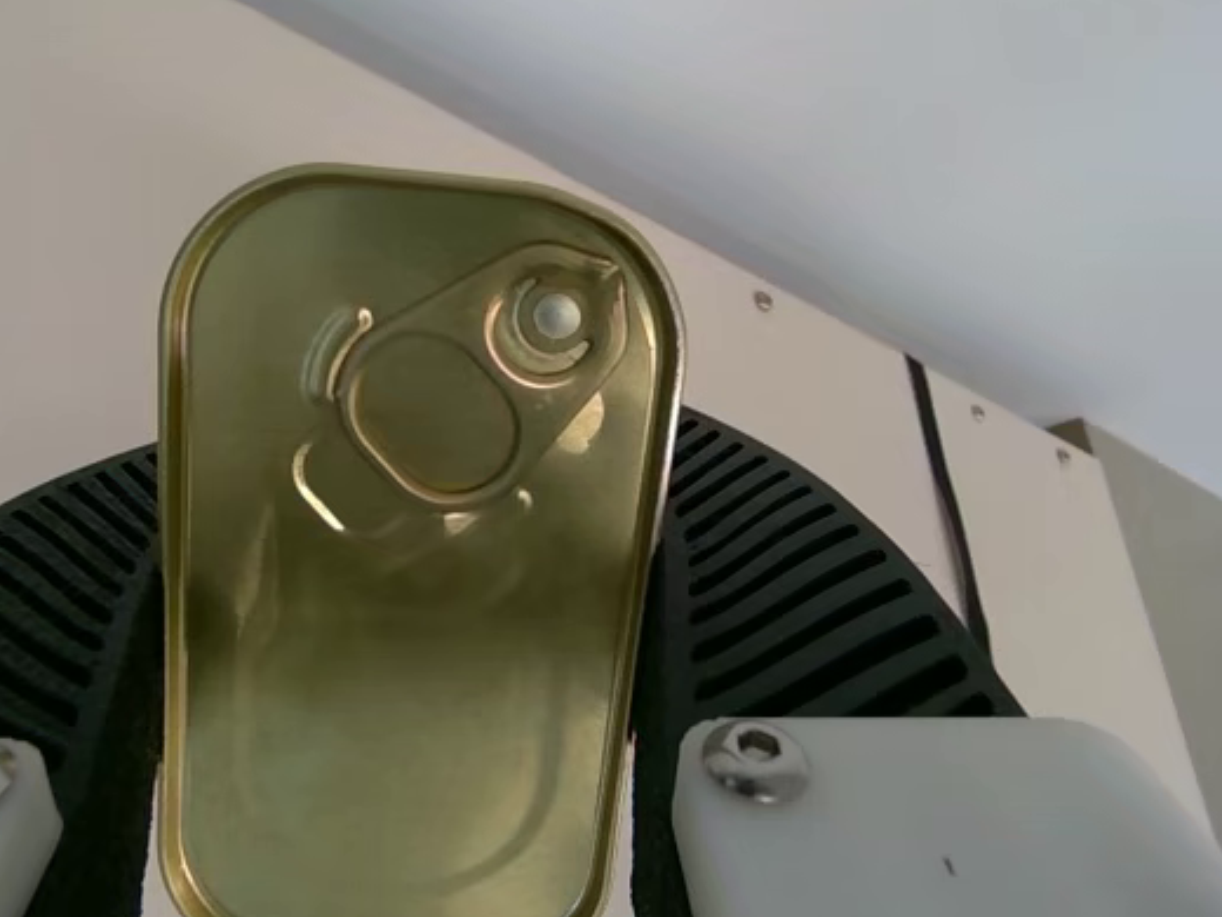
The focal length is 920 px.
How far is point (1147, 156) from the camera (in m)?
0.548
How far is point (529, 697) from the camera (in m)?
0.102
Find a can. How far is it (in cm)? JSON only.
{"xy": [421, 391], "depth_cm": 9.7}
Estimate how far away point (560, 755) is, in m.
0.103
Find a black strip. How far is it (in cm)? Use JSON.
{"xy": [964, 565], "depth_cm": 60.9}
